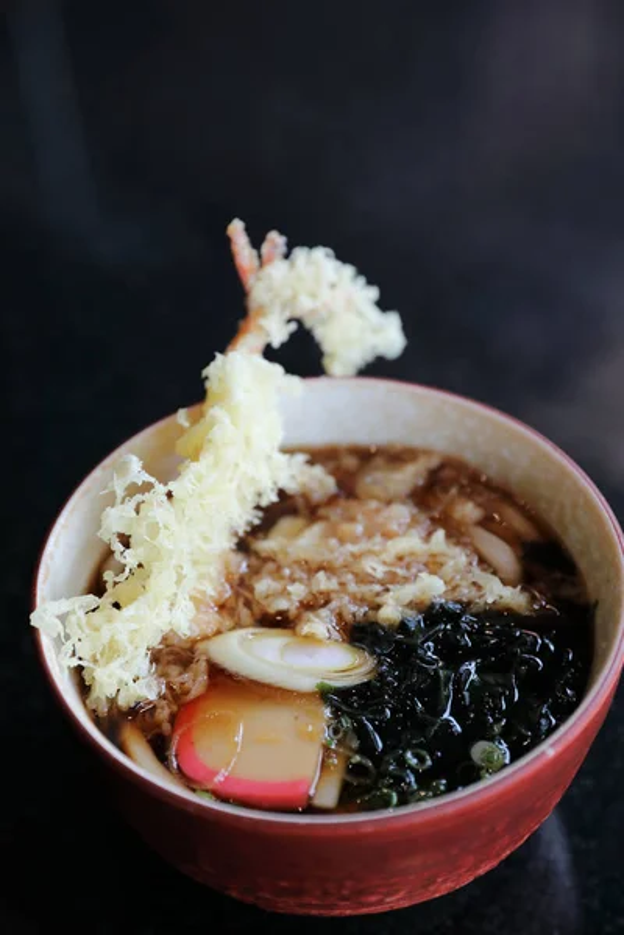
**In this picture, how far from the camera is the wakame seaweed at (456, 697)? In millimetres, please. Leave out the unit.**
404

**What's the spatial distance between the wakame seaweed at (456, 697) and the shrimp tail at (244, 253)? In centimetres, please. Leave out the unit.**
14.0

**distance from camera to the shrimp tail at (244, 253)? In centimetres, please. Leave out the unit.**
45.9

